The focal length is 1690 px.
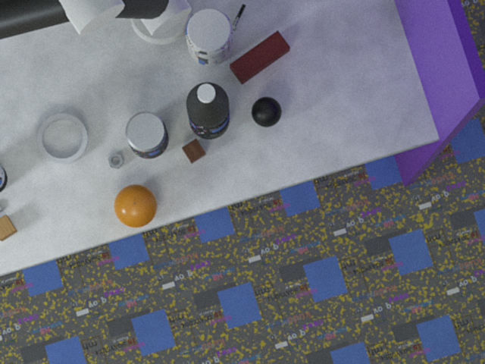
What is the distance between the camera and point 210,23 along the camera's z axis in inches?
119.60

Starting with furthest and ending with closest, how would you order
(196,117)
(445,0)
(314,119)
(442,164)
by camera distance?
(442,164)
(314,119)
(196,117)
(445,0)

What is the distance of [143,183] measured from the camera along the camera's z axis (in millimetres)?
3142

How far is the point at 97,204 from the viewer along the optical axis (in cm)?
313.8

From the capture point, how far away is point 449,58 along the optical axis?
2.791m

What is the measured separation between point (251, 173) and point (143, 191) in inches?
8.31

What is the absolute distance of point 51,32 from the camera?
317.5 cm

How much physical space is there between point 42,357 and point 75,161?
31.94 inches

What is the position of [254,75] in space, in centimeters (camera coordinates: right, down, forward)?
(2.2, -19.9, 315.5)

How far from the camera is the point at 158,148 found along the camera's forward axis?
119.96 inches

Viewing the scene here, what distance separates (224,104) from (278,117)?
0.622 feet

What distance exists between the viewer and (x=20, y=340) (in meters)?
3.822

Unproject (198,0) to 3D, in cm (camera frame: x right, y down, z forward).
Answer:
(-8.2, -34.3, 318.2)

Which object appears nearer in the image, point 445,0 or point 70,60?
point 445,0

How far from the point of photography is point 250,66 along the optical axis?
3.125 metres

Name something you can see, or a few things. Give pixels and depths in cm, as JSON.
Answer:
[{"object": "cube", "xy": [193, 151], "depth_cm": 311.7}]

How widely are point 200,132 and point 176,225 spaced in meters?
0.798

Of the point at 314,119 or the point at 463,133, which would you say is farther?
the point at 463,133
